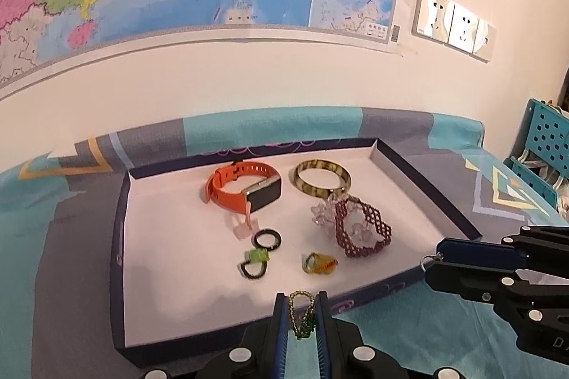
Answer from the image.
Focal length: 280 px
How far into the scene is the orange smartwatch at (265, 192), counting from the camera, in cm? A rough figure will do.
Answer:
about 24 cm
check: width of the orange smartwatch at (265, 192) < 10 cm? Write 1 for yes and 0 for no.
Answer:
1
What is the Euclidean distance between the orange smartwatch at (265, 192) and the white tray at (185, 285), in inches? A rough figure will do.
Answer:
about 4 in
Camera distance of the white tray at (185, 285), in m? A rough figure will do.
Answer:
about 0.18 m
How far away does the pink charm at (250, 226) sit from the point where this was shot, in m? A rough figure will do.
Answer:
about 0.22 m
